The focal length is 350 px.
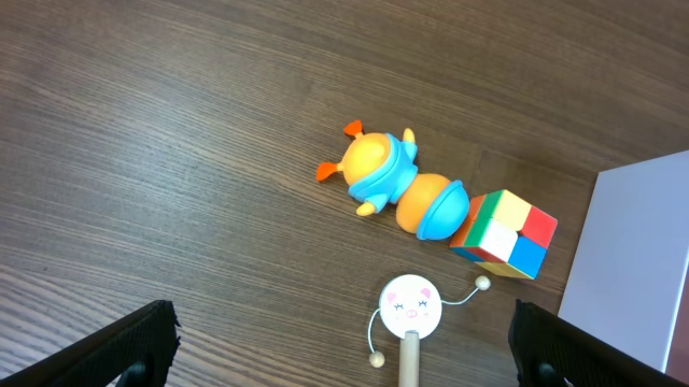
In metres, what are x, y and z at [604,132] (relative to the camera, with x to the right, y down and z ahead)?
(0.255, -0.061, 0.340)

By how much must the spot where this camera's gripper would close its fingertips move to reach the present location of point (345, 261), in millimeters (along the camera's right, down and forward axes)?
(1, 21, 188)

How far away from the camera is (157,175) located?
0.273 m

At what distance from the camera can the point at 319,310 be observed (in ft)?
0.899

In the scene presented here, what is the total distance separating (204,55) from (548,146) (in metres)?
0.322

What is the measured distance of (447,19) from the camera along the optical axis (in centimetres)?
33.5

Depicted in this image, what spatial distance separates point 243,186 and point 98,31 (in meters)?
0.176

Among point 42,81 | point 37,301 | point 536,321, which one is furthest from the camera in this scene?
point 42,81

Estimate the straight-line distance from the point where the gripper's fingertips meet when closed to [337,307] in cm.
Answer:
19.0

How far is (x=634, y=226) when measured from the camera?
0.267 metres

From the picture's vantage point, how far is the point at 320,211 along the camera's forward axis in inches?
11.29

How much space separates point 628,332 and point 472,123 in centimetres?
19.6

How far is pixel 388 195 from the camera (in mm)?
266

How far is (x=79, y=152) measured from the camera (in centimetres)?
26.7

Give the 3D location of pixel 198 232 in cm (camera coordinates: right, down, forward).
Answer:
(-11.4, 3.0, 27.0)

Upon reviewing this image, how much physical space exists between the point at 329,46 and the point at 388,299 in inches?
8.79

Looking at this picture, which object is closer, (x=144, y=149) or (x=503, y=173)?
(x=144, y=149)

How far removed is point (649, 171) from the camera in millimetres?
277

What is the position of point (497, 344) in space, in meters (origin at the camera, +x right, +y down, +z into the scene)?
(0.128, 0.126, 0.290)

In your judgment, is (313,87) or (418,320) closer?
(418,320)

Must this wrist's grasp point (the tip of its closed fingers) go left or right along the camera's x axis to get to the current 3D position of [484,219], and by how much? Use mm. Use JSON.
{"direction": "right", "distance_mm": 105}

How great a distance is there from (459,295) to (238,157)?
0.216 meters

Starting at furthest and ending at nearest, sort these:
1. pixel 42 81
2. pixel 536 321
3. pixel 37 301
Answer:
pixel 42 81, pixel 37 301, pixel 536 321

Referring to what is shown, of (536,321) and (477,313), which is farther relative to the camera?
(477,313)

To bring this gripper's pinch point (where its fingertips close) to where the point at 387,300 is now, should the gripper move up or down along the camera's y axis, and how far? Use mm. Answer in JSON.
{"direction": "down", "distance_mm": 50}

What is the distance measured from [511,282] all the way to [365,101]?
0.203m

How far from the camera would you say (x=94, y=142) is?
0.885ft
